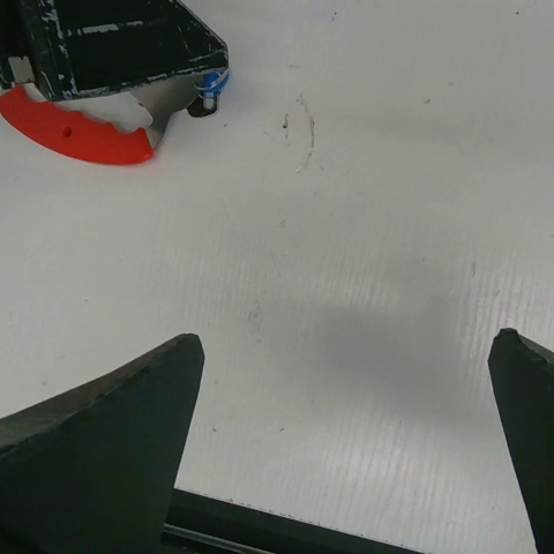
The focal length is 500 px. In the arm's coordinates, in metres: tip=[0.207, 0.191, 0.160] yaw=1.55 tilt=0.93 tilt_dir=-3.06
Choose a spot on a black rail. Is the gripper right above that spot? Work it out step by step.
Black rail: pixel (240, 519)
Where the gripper would land: (382, 321)
Offset right in the picture ≈ -0.087 m
Offset up in the picture ≈ -0.122 m
Picture right, in the arm's axes = (cos(yaw), sin(yaw)) = (cos(1.55), sin(1.55)) = (0.021, 1.000)
Picture up, in the arm's axes = (-sin(yaw), cos(yaw)) = (-1.000, 0.021)
Move = offset right × picture right + offset up × picture up = -0.087 × (0.021, 1.000) + (-0.122) × (-1.000, 0.021) = (0.120, -0.090) m
New position = tip + move = (0.207, 0.191) + (0.120, -0.090) = (0.327, 0.101) m
Distance to move = √(0.120² + (-0.090)²) = 0.150 m
Lined up (within 0.02 m)? 0.150 ≥ 0.02, so no
